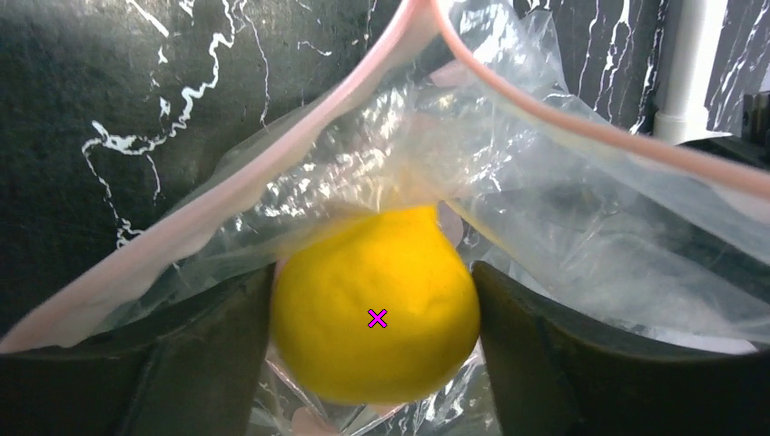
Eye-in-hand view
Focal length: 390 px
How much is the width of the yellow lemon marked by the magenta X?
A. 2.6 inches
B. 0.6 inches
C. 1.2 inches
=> A
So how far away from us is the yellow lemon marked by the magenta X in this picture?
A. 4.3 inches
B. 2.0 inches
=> A
